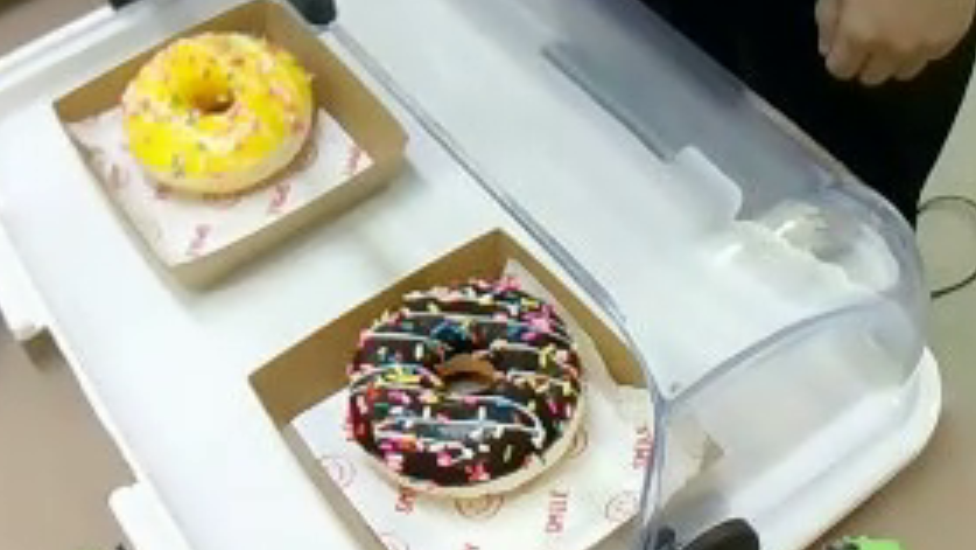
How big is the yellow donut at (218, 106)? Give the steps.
True size ≈ 9.4 cm
Opposite edges: (124, 113), (313, 113)
Size in the image = 313 - 124 = 189 px
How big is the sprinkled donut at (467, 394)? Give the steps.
True size ≈ 9.0 cm
Opposite edges: (351, 387), (582, 387)
Size in the image = 582 - 351 = 231 px
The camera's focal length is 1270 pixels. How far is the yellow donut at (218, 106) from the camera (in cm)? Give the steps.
Distance = focal length · true size / size in the image = 1270 · 9.4 / 189 = 63.2 cm
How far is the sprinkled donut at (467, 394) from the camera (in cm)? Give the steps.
Distance = focal length · true size / size in the image = 1270 · 9.0 / 231 = 49.5 cm
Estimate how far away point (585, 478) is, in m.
0.49
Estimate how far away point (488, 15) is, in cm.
42.1
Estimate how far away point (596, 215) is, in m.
0.36
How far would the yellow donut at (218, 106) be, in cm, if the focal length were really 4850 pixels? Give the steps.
Distance = focal length · true size / size in the image = 4850 · 9.4 / 189 = 241.2 cm
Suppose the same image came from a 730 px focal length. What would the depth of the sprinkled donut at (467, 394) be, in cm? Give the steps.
Distance = focal length · true size / size in the image = 730 · 9.0 / 231 = 28.4 cm
